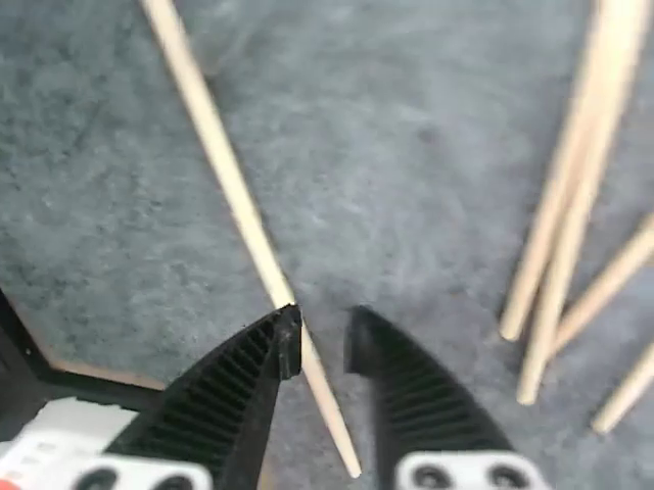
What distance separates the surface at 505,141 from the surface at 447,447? The distance separating the surface at 505,141 and the surface at 447,447 is roughly 8.1 cm.
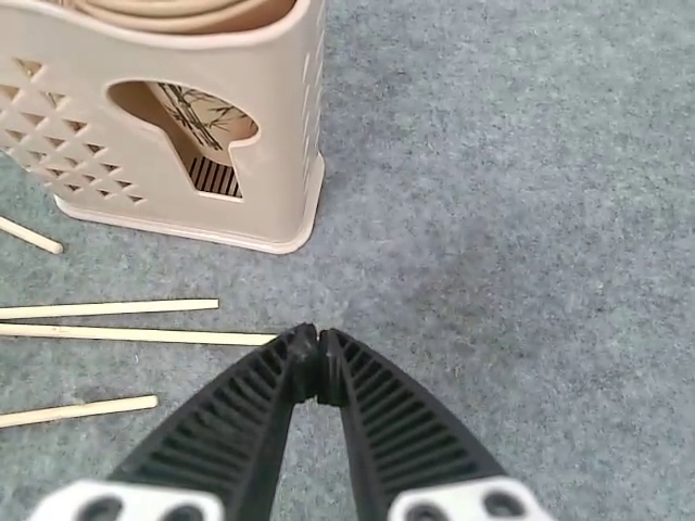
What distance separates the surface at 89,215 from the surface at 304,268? The distance separating the surface at 89,215 and the surface at 304,268 is roughly 11.9 cm.
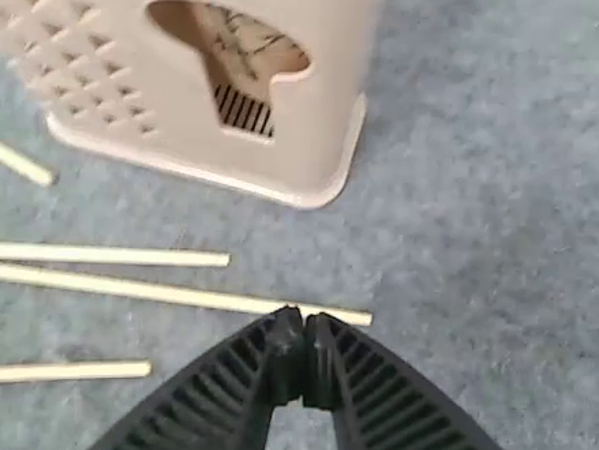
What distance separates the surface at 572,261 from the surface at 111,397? The distance separating the surface at 572,261 and the surface at 111,397 is roughly 21.3 cm.
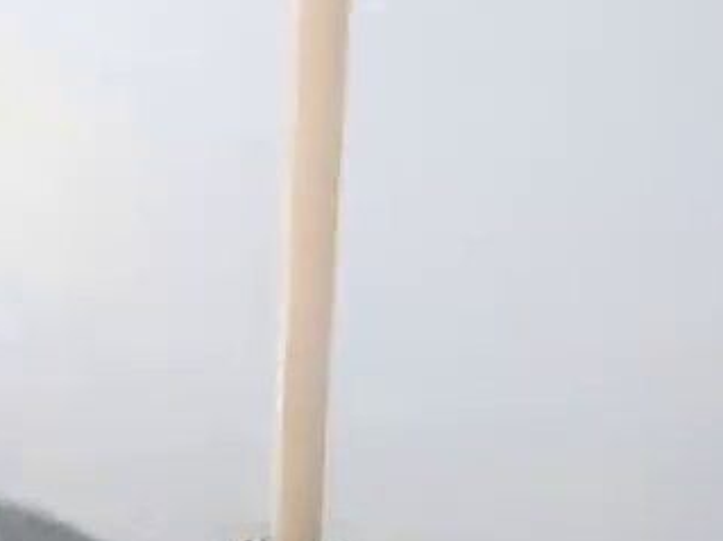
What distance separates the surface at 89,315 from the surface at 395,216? The distance separating the surface at 89,315 and the surface at 395,216 is roughly 17.7 cm.
